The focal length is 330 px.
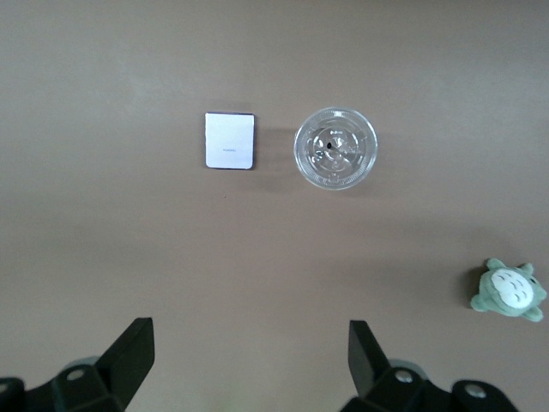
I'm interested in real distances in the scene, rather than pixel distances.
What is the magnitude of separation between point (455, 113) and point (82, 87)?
1.934ft

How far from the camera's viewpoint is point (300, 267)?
1.885 ft

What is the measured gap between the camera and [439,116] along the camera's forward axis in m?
0.517

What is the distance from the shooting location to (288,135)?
530 millimetres

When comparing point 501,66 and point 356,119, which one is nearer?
point 356,119

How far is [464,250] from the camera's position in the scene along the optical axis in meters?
0.559

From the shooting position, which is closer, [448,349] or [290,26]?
[290,26]

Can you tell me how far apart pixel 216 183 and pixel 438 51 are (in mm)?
399

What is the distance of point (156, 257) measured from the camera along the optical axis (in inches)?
22.79

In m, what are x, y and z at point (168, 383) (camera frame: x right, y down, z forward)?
(-0.207, 0.337, 0.631)

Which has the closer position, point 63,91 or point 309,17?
point 309,17

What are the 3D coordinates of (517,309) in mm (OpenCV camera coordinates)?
(371, 157, 505)

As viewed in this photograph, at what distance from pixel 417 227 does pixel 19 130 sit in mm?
679

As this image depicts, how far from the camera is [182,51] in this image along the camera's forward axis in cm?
50.9

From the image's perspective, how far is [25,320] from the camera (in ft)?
2.006

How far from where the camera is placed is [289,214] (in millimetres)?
556

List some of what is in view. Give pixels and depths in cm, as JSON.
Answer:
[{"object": "grey-green plush", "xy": [510, 290], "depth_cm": 50.7}, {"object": "phone", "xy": [229, 141], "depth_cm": 52.2}]

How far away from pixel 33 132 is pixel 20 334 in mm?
378
